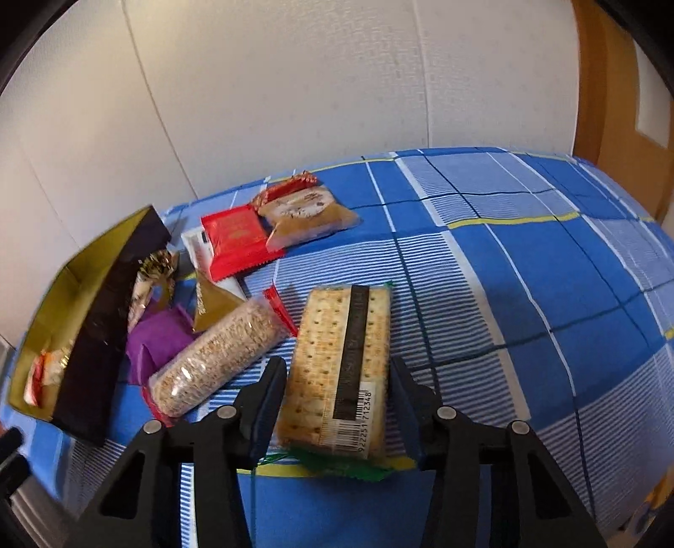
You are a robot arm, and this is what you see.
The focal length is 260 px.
- What's the additional depth of the tan biscuit pack at column 308, row 215 compared with the purple packet at column 158, row 342?
- 1.9 inches
- Is the red flat pack at column 236, row 240 or is the gold triangular wrapper at column 213, row 304 the farther one from the camera?
- the red flat pack
- Q: distance between the purple packet at column 158, row 342 and the tan biscuit pack at column 308, row 215?
- 5.5 inches
- What is the distance between the camera and the cracker pack at column 337, row 363?
- 4.4 inches
